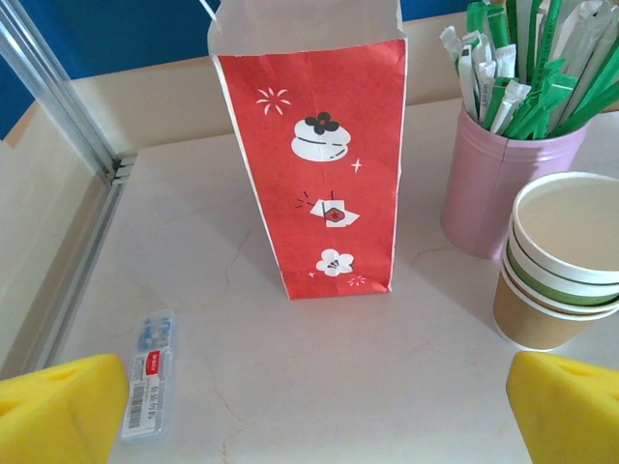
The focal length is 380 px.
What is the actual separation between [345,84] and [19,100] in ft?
1.649

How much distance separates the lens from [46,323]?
1.525ft

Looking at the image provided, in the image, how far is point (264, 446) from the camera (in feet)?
1.062

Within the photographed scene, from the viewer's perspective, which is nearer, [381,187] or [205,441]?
[381,187]

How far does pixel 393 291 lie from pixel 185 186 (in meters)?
0.342

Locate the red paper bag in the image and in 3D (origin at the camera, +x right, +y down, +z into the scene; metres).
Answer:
[319,156], at (0.007, -0.053, 0.268)

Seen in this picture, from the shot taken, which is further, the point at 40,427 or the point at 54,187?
the point at 54,187

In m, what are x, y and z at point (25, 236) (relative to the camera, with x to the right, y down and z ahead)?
(-0.367, 0.006, 0.485)

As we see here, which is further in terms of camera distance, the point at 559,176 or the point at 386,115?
the point at 559,176

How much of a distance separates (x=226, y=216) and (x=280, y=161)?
256 mm

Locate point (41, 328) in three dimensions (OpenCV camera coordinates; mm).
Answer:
(-332, 119, 464)

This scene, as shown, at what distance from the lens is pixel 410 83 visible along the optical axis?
0.600 metres

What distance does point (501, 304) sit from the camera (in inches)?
12.75

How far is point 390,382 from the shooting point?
34.3 centimetres

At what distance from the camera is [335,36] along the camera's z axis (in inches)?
15.86

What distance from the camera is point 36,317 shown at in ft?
1.556

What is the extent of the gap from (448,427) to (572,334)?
12.4cm

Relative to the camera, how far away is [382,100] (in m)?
0.232
